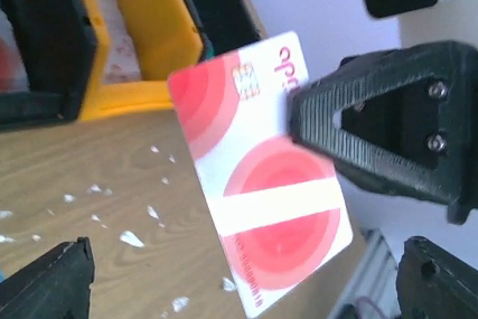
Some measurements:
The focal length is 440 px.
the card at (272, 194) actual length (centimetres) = 8.2
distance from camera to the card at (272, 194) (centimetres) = 14.8
